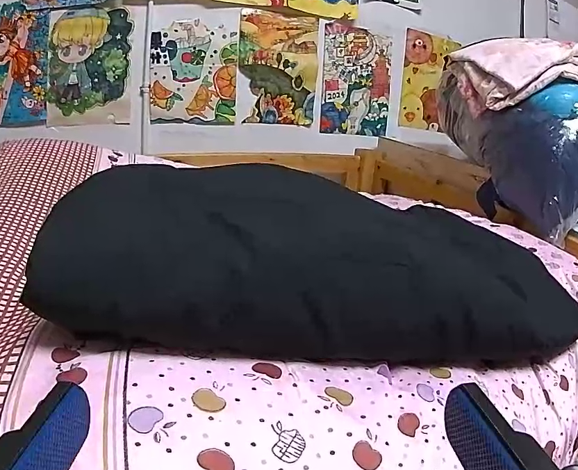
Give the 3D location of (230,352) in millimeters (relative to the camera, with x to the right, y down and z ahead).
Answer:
(-40, 81, 290)

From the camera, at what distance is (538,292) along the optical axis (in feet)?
1.302

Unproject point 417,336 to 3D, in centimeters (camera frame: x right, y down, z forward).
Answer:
(9.8, 7.5, 30.8)

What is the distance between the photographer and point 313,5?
122.7 centimetres

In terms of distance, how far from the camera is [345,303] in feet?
0.940

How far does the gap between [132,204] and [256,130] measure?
1.063 meters

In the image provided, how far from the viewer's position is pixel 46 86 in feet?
3.482

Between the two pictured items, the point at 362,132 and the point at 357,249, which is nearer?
the point at 357,249

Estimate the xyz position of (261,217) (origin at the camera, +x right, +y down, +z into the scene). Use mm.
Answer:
(-20, -12, 308)

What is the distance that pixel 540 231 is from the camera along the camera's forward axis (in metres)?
0.728

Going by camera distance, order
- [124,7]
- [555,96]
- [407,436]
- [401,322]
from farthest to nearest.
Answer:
[124,7], [555,96], [401,322], [407,436]

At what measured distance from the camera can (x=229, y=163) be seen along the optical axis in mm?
1250

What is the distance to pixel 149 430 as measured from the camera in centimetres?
20.4

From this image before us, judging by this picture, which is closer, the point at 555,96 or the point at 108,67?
the point at 555,96

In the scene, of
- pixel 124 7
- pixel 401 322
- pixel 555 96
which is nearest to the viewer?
pixel 401 322

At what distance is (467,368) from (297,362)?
6.57 inches

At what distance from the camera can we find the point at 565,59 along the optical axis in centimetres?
68.9

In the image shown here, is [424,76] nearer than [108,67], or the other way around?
[108,67]

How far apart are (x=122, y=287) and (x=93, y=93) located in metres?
1.089

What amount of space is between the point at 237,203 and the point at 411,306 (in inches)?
5.92

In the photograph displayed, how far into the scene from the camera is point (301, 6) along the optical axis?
1218 millimetres

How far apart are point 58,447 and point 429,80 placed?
1.596 metres

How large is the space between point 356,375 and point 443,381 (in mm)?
80
